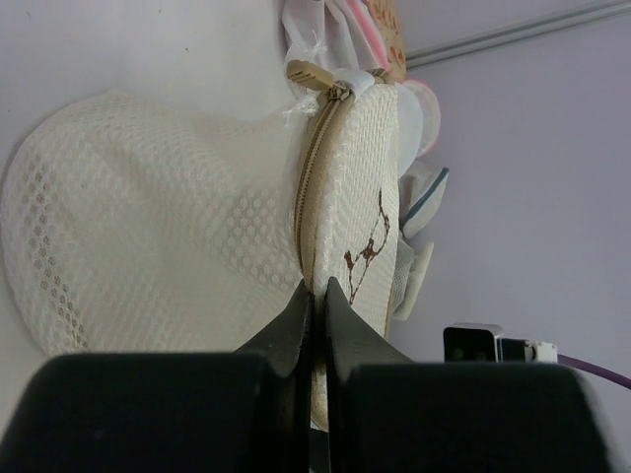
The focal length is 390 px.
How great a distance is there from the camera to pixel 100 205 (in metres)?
0.17

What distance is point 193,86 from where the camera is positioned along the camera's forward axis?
286 mm

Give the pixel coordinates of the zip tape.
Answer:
(306, 197)

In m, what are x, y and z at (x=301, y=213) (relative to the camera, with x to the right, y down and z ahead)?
(-0.007, -0.008, 0.128)

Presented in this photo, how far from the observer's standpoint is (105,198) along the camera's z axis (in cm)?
17.0

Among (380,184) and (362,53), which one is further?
(362,53)

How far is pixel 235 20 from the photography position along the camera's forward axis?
34.8 centimetres

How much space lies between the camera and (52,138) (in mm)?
169

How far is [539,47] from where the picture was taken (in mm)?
775

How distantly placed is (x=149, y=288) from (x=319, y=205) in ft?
0.32

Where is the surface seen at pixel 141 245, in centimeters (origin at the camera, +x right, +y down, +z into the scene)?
(-8.0, 0.3, 17.2)

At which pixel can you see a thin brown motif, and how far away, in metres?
(367,251), 0.166 metres

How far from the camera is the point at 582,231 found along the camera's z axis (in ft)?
2.30

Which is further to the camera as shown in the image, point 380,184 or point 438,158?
point 438,158

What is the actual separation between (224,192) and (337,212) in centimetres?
5.2

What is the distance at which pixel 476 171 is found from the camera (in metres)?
0.79

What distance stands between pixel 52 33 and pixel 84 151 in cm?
7.3

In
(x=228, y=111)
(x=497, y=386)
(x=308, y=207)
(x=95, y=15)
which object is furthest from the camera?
(x=228, y=111)
